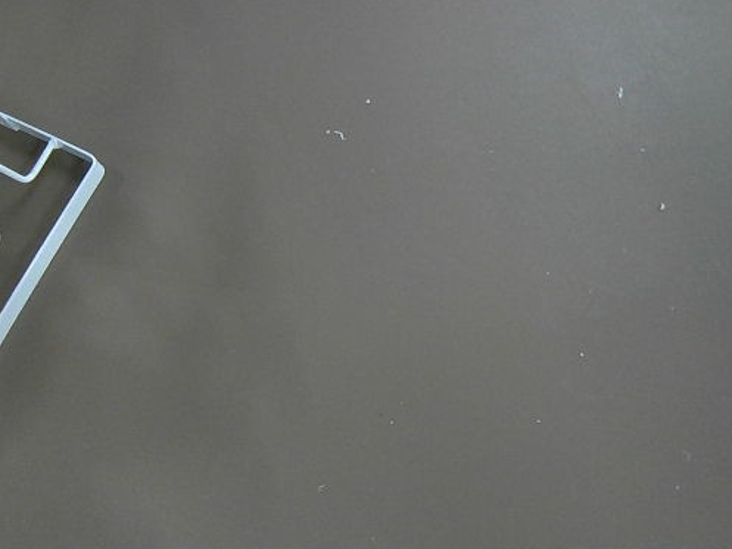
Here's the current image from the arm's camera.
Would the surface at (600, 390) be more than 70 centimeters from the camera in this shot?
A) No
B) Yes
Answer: A
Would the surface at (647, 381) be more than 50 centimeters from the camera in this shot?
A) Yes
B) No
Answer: B
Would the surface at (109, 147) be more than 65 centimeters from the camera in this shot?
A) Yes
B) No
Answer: B
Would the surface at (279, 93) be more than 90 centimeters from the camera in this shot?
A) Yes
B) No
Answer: B
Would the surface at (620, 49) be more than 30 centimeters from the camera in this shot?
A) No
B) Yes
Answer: B
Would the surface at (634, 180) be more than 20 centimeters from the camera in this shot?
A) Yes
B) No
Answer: A
